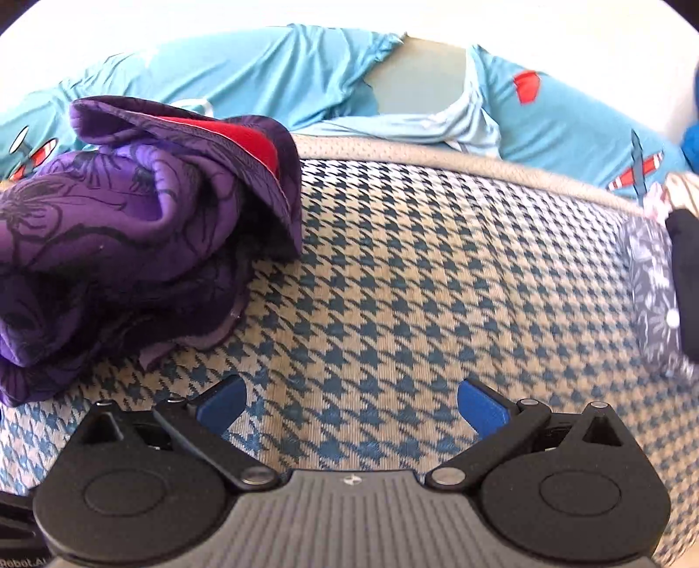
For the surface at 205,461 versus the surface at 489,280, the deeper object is the surface at 489,280.
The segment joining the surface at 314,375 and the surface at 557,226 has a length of 12.8 inches.
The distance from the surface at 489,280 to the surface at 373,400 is 5.8 inches.
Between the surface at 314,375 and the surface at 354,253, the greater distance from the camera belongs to the surface at 354,253.
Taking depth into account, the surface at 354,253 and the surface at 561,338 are 7.5 inches apart.
